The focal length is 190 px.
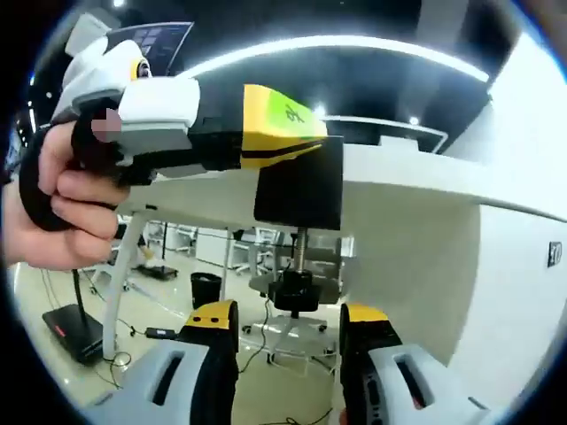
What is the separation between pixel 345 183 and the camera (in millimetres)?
104

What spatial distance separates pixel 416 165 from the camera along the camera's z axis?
0.090 meters

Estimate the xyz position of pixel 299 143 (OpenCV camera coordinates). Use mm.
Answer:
(4, -33, 84)

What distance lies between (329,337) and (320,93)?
10.352 ft

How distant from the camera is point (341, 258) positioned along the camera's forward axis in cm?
125.6

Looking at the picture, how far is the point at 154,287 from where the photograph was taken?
134.0 centimetres

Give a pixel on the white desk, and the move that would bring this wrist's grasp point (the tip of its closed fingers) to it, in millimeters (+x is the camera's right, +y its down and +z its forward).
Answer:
[416,173], offset (61, -79, -38)

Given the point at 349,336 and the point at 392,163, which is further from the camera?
the point at 392,163

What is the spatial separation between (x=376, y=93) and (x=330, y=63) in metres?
0.876

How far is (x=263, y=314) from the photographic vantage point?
1.407 m

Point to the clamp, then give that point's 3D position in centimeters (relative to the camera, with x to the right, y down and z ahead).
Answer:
(299, 190), at (0.4, -1.2, 9.9)

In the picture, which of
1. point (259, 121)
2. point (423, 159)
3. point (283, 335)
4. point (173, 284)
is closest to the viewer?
point (259, 121)

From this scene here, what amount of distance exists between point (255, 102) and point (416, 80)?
3.020 meters

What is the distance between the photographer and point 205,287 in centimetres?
121.6

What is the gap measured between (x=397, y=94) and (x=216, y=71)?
2.842m

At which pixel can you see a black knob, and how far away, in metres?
[295,288], 0.107 metres

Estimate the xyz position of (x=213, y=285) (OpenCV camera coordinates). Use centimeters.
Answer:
(-58.9, 54.2, 124.9)

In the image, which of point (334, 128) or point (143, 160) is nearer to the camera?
point (143, 160)

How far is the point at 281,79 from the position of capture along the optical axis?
91.75 inches

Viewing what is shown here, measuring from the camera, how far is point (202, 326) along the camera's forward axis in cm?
7.0
